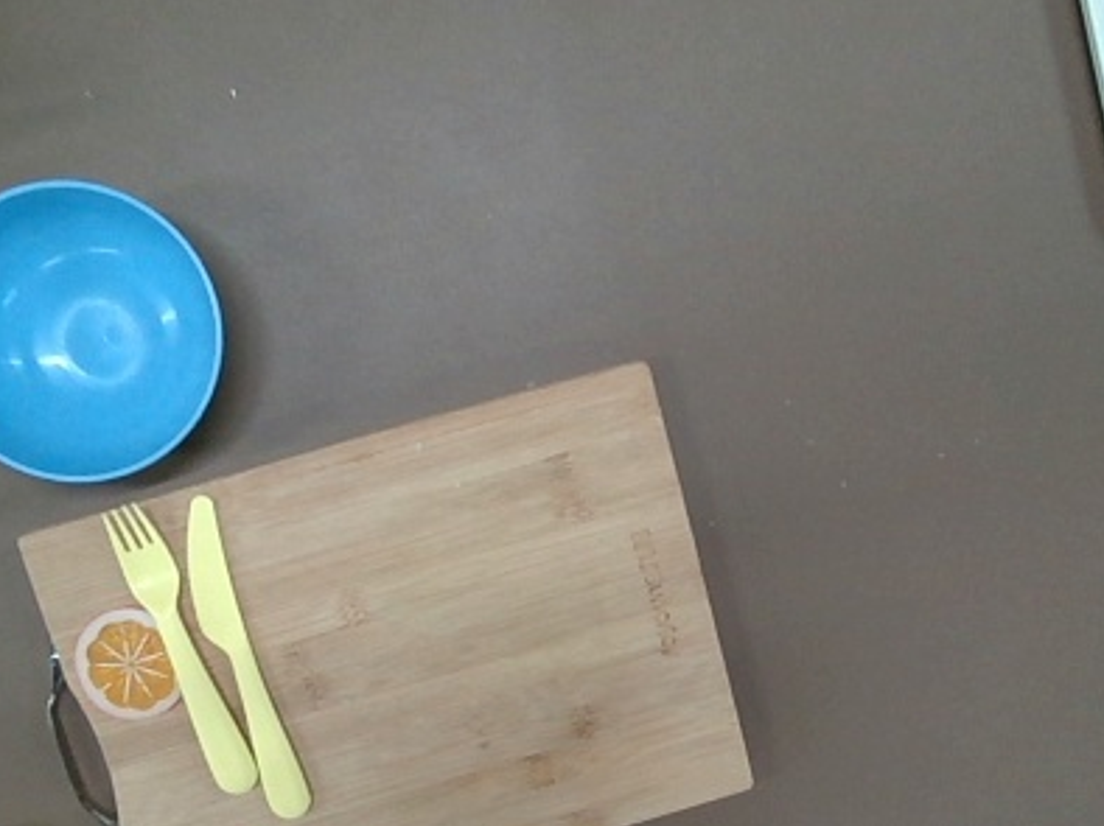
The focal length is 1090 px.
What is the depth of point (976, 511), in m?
0.58
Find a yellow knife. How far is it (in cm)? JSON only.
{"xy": [208, 572], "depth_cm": 54.4}
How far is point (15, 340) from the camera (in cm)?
51.6
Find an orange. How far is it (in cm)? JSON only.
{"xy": [121, 659], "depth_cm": 54.7}
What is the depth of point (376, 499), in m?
0.55
